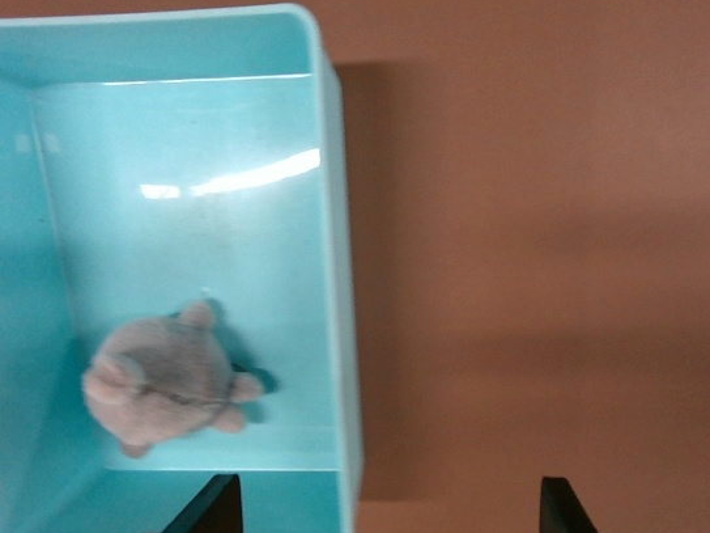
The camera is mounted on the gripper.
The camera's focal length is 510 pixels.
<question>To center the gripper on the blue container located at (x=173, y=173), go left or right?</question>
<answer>Pretty sure it's left.</answer>
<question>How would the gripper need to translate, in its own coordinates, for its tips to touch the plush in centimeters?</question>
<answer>Should be 15.9 centimetres to the left, 0.5 centimetres up and 16.2 centimetres forward.</answer>
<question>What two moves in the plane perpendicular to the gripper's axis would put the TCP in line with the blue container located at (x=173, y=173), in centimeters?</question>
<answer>To line the gripper up with the blue container located at (x=173, y=173) in its own frame, it should move 16.9 centimetres to the left and 14.5 centimetres up.</answer>
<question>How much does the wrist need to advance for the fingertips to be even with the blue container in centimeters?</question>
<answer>It's 21.1 centimetres.</answer>
